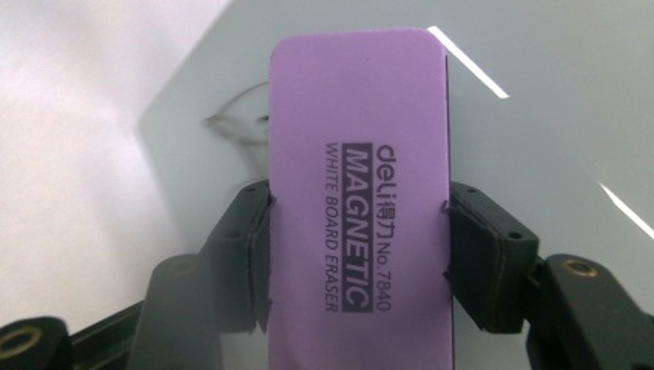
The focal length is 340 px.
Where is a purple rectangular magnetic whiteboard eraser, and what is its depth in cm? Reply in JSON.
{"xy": [361, 298], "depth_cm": 7.7}
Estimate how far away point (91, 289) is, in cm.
14.1
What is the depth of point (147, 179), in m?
0.182
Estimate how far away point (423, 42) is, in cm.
8.0
